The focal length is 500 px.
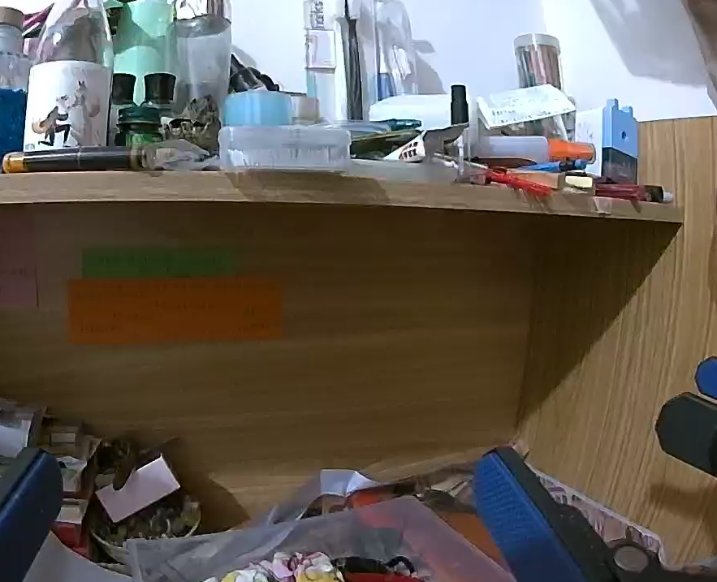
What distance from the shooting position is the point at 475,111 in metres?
0.37

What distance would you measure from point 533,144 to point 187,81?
0.859 feet

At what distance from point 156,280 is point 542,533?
41.8 cm

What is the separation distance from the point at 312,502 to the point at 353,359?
0.16 meters

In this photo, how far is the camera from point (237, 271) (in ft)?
1.51

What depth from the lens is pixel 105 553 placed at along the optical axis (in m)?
0.36

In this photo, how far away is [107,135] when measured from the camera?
25.2 cm

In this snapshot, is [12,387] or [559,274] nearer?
[12,387]

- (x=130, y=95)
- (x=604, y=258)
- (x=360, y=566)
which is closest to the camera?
(x=130, y=95)

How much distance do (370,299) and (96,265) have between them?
0.28 meters

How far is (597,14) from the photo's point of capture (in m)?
0.50

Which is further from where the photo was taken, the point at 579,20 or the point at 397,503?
the point at 579,20

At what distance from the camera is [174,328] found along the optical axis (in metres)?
0.45

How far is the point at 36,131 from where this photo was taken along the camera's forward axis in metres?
0.22

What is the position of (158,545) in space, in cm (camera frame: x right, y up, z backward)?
(-14.6, -19.6, -32.4)

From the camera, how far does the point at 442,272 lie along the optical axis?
21.58 inches

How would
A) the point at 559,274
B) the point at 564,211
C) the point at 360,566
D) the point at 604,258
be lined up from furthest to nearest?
the point at 559,274
the point at 604,258
the point at 360,566
the point at 564,211

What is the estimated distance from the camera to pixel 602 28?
499 mm

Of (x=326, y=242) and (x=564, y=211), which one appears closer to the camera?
(x=564, y=211)

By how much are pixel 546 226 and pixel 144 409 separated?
19.41 inches

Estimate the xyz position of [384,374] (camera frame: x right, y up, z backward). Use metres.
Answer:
(0.029, -0.090, -0.541)

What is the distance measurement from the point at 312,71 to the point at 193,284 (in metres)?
0.23

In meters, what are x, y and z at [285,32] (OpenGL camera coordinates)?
(-0.065, 0.266, -0.460)
